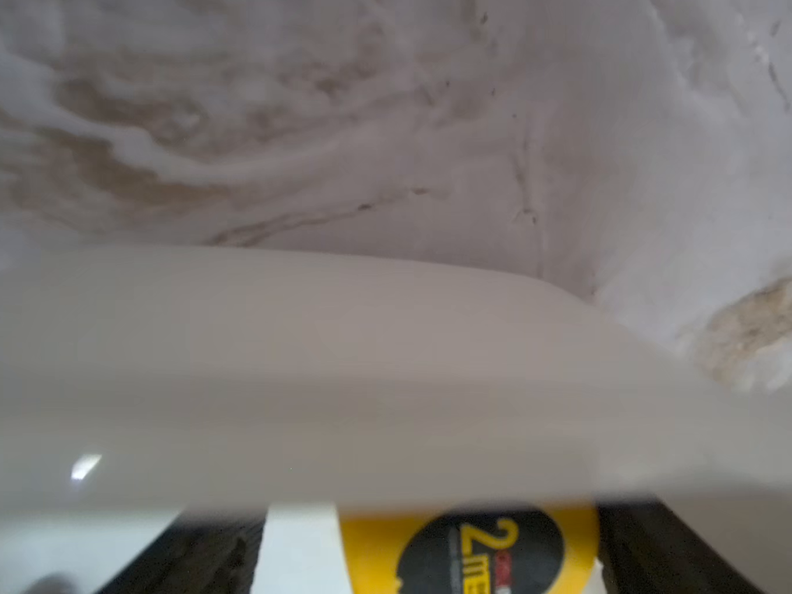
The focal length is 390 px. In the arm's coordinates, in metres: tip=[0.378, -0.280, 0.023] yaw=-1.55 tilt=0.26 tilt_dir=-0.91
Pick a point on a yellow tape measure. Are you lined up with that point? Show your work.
Yellow tape measure: at (470, 552)
Spot straight below the gripper: (426, 480)
Error right in the picture ≈ 0.003 m
Error up in the picture ≈ 0.007 m, after correcting for the viewing angle (in raw pixels, the point is below the landing spot)
Picture right, in the arm's axes = (cos(yaw), sin(yaw)) = (cos(-1.55), sin(-1.55)) = (0.021, -1.000)
Picture up, in the arm's axes = (-sin(yaw), cos(yaw)) = (1.000, 0.021)
Move = error right × picture right + error up × picture up = 0.003 × (0.021, -1.000) + 0.007 × (1.000, 0.021) = (0.007, -0.003) m
Target = tip + move = (0.378, -0.280) + (0.007, -0.003) = (0.385, -0.283) m
Length of the move = √(0.007² + (-0.003)²) = 0.008 m
Lined up (within 0.02 m)? 0.008 < 0.02, so yes
